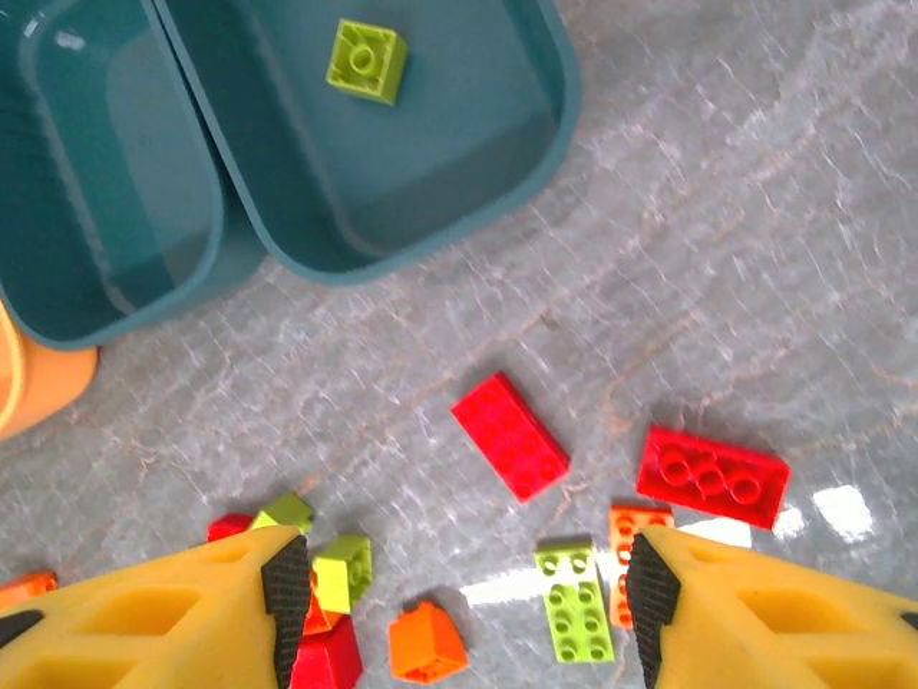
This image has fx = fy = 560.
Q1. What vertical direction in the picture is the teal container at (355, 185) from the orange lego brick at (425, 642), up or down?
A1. up

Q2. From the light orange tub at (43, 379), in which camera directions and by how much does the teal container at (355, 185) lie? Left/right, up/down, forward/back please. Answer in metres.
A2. right: 0.194; up: 0.112; back: 0.019

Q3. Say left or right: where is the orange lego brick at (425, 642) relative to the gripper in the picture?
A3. left

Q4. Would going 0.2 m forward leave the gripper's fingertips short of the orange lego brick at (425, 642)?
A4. No.

